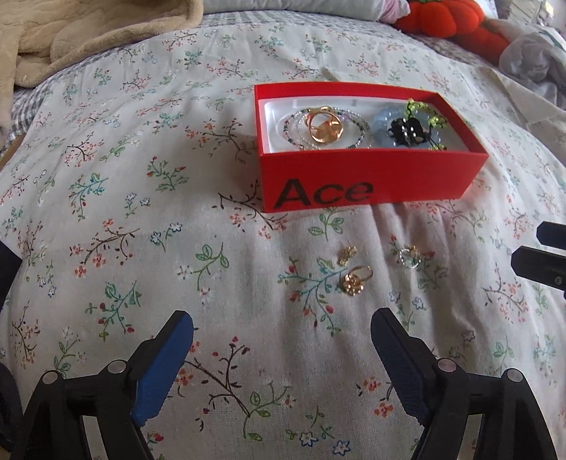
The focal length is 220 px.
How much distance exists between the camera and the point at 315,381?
12.6 cm

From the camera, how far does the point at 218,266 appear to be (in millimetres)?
162

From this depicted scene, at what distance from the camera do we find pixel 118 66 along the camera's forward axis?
1.050 ft

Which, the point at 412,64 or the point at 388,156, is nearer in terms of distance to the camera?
the point at 388,156

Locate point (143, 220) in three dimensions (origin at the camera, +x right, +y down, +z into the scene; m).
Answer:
(-0.104, -0.013, 0.173)

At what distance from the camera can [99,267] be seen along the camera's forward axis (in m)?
0.15

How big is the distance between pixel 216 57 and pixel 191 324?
408 mm

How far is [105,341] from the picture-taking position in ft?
0.41

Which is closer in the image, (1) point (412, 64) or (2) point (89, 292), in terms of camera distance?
(2) point (89, 292)

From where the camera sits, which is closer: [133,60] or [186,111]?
[186,111]

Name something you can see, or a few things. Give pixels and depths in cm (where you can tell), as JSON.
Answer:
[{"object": "floral bedspread", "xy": [141, 212], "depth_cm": 17.7}, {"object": "silvery ring", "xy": [408, 256]}]

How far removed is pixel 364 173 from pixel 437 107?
0.437ft

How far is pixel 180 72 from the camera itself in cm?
33.8

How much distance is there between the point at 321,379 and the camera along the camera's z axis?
127 mm

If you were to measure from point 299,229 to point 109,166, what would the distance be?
0.19m

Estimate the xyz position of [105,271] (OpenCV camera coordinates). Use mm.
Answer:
(-124, 23, 149)

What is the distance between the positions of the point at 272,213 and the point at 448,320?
0.15m

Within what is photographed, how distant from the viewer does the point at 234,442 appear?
4.06 inches
